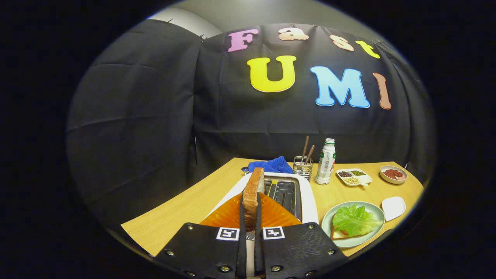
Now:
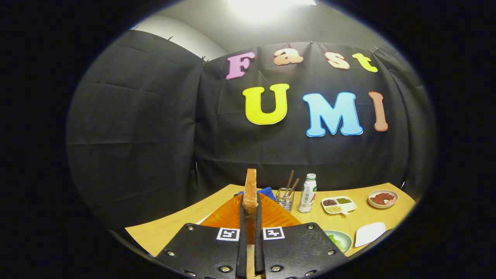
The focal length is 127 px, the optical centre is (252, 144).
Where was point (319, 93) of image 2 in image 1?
[327, 67]
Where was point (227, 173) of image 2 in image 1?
[230, 145]
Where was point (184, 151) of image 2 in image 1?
[182, 125]
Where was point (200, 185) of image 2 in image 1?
[201, 162]
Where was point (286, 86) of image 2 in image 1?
[293, 57]
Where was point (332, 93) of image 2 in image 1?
[338, 68]
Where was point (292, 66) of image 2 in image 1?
[298, 42]
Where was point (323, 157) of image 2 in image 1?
[333, 127]
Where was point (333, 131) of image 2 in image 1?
[342, 102]
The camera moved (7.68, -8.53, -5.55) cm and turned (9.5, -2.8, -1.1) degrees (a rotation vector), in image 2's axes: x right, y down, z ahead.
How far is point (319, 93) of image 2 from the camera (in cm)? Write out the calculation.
In image 1: (327, 67)
Lens distortion: too large to triangulate
Depth ≈ 64.0 cm
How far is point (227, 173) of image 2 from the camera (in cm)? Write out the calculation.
In image 1: (230, 145)
Lens distortion: too large to triangulate
Depth ≈ 87.8 cm
